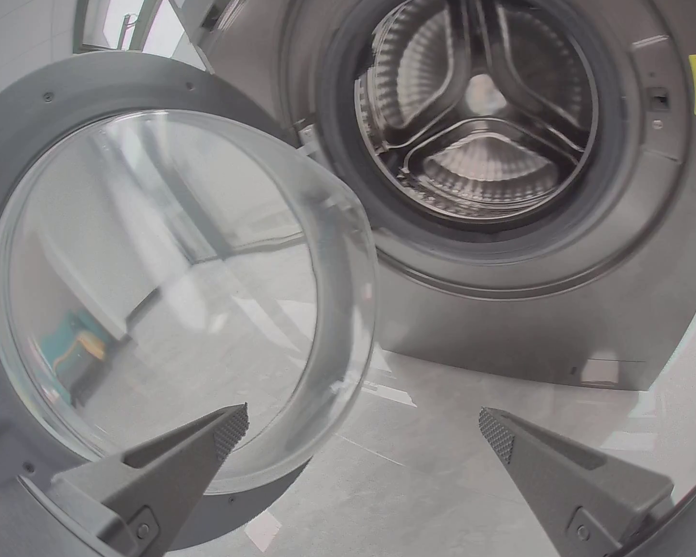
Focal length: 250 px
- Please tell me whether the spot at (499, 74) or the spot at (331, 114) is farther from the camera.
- The spot at (499, 74).
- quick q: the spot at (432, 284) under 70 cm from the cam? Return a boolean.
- True
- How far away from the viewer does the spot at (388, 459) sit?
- 41.9 cm.
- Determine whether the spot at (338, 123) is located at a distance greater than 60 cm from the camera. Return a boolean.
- False
